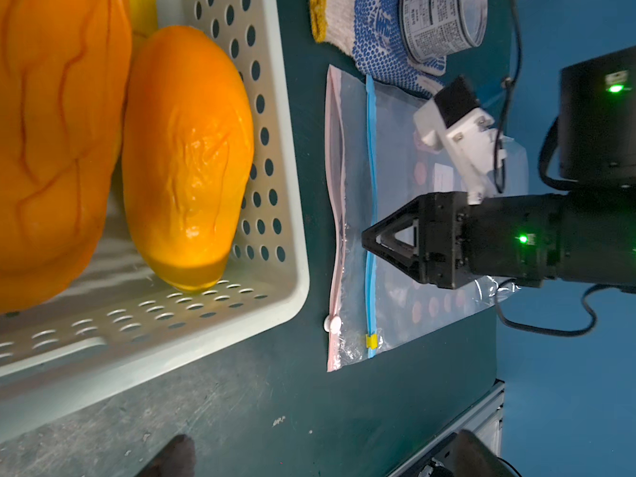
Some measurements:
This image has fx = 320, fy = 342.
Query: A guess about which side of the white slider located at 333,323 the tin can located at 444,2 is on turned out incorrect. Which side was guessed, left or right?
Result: left
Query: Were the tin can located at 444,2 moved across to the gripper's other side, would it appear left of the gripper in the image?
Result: yes
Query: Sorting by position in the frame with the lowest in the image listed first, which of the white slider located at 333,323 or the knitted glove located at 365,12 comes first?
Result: the white slider
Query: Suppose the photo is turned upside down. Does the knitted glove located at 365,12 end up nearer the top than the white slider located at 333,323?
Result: no
